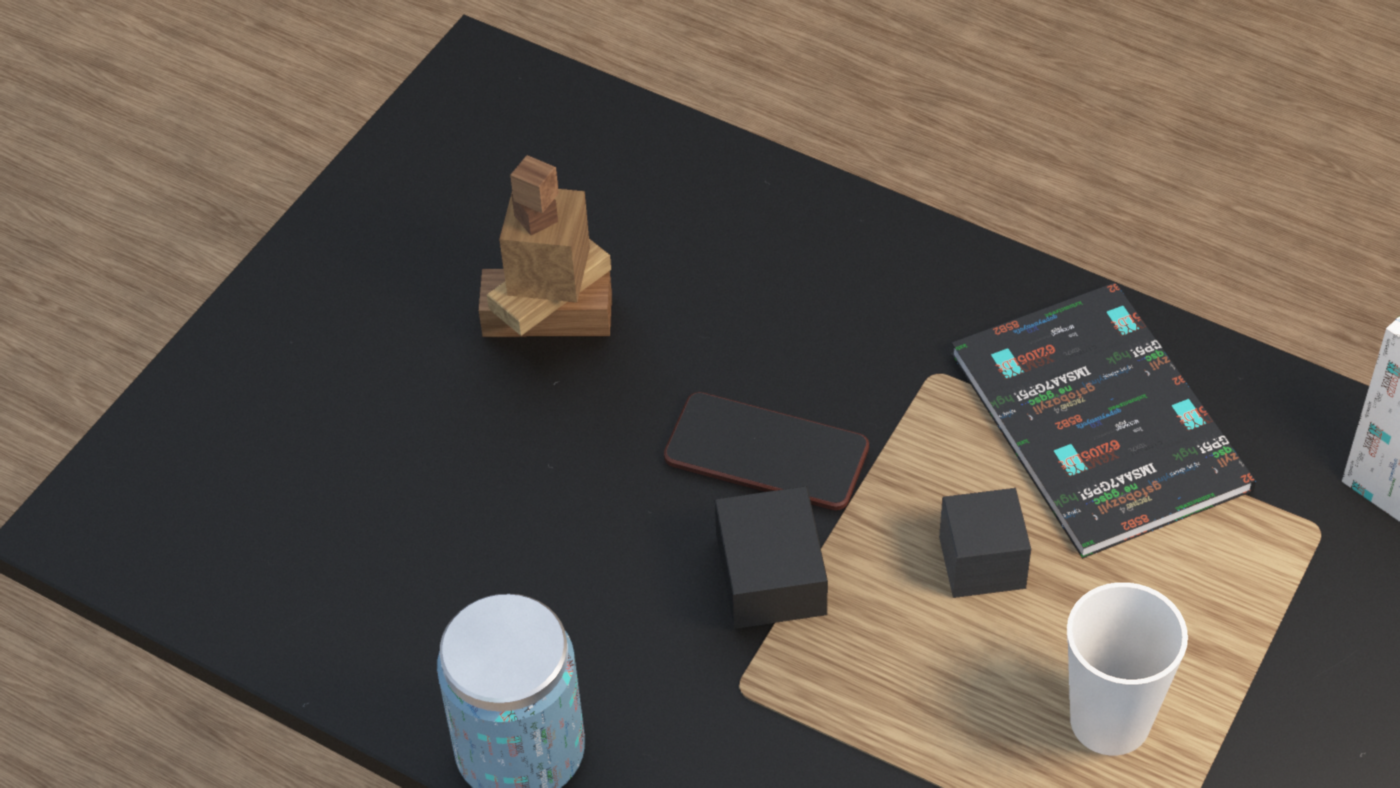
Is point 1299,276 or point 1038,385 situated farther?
point 1299,276

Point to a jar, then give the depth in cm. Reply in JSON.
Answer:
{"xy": [511, 694], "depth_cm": 162.7}

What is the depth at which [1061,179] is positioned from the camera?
9.632 ft

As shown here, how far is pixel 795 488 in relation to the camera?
1821 mm

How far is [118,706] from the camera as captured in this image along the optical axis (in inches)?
100.30

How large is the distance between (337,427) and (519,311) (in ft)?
0.529

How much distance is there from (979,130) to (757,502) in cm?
126.4

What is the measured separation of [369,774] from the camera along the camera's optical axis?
2.493 m

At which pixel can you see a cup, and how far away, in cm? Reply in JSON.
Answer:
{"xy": [1126, 650], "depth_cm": 173.1}

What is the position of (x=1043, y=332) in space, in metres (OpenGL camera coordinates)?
(0.258, 0.046, -1.940)

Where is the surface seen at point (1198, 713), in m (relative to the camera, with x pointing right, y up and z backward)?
(0.339, -0.217, -1.753)

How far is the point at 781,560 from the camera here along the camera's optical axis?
70.24 inches

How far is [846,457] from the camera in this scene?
74.19 inches

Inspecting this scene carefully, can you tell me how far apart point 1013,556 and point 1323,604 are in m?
0.224

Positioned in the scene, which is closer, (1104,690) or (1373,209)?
(1104,690)

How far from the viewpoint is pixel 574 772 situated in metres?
1.734

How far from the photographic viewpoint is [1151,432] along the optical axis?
6.171 feet

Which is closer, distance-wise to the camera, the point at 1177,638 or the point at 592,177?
the point at 1177,638

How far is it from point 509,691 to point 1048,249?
4.557 feet
